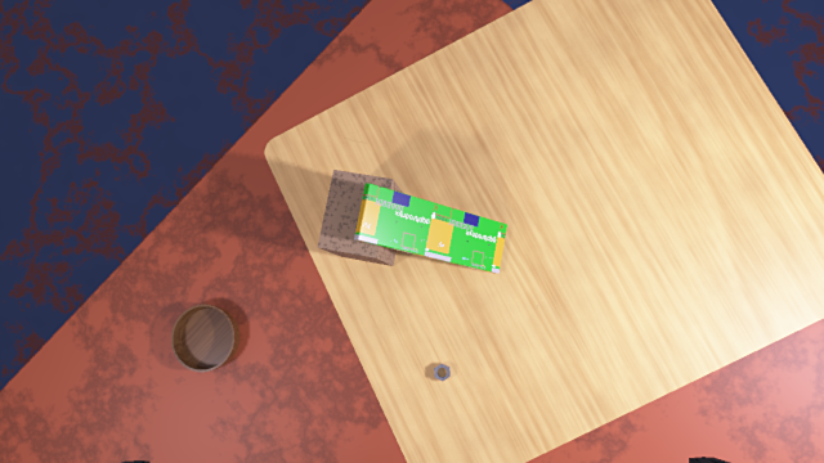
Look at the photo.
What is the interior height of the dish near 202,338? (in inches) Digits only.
0.5
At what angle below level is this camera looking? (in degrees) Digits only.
79
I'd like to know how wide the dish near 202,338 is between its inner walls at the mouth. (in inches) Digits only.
2.2
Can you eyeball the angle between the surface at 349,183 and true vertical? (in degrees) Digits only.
90
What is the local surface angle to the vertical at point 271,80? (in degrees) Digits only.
90
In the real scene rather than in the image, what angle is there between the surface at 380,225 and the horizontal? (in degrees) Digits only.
41
